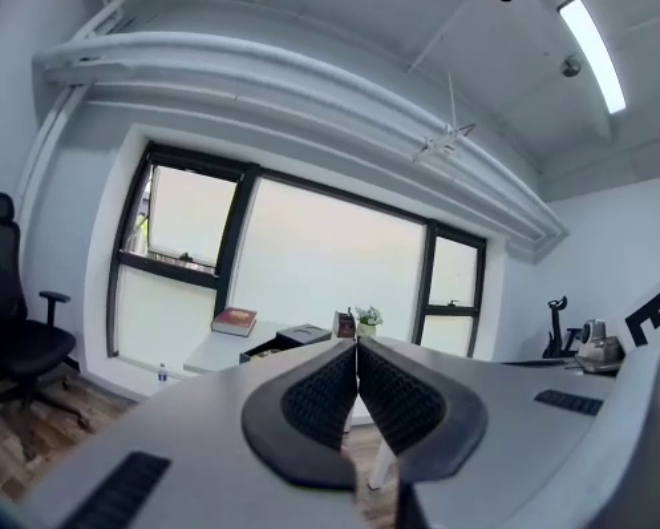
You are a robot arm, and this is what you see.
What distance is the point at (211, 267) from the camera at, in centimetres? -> about 141.7 centimetres
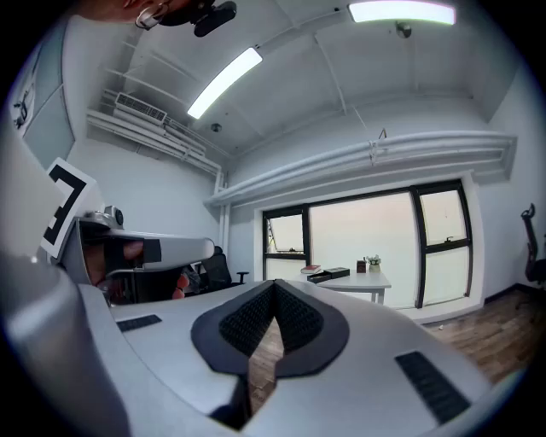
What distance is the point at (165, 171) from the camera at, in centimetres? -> about 196.9 centimetres
